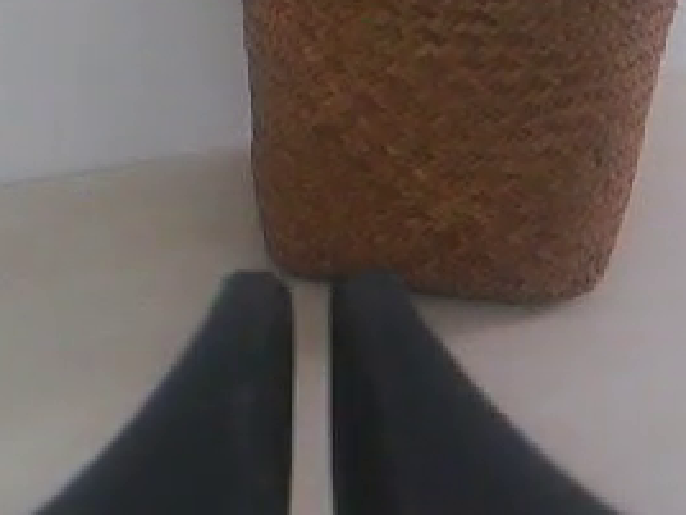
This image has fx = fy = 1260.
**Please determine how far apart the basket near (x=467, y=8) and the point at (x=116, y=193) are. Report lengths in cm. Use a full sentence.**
The estimated distance from the point at (x=116, y=193) to the basket near (x=467, y=8) is 26.5 cm.

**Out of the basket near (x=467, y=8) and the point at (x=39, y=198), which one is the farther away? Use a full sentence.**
Looking at the basket near (x=467, y=8) and the point at (x=39, y=198), the one further back is the point at (x=39, y=198).

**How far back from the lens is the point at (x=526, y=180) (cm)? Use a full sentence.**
From where the picture was taken, the point at (x=526, y=180) is about 54.7 cm away.

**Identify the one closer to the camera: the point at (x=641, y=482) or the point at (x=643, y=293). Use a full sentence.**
The point at (x=641, y=482) and the point at (x=643, y=293) differ in depth, and the closer of them is the point at (x=641, y=482).

